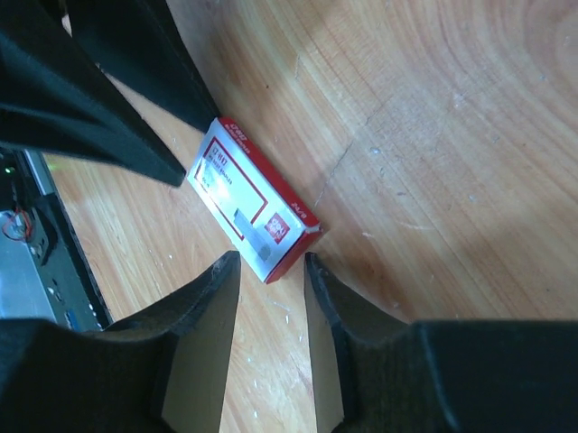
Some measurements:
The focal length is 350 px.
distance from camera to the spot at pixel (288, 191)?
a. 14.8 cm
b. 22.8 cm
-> a
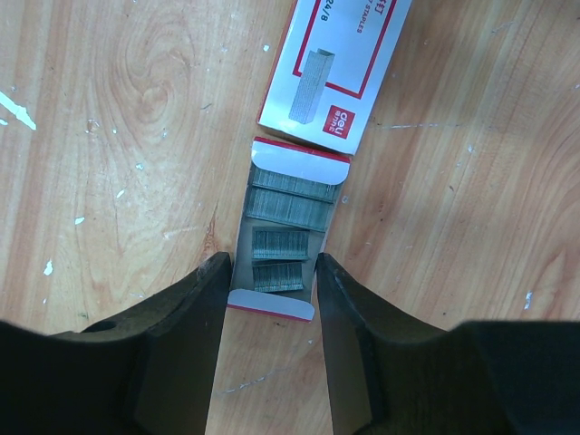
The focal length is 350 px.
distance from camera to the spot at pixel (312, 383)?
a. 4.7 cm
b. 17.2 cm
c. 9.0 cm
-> b
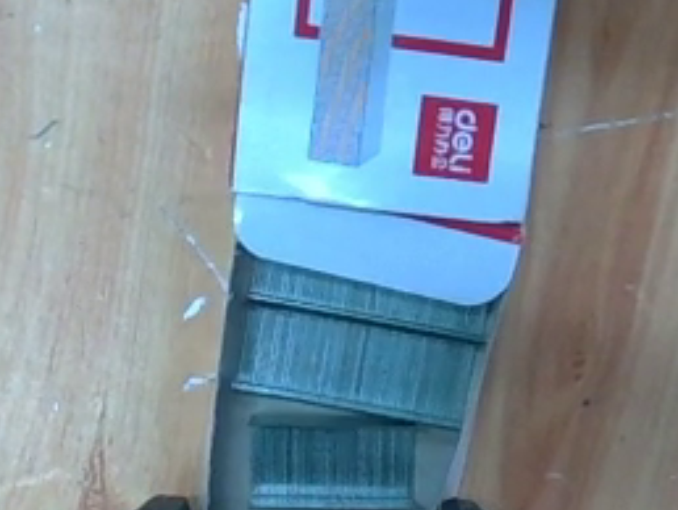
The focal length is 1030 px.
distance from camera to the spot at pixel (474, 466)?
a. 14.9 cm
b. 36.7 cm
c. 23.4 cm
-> a
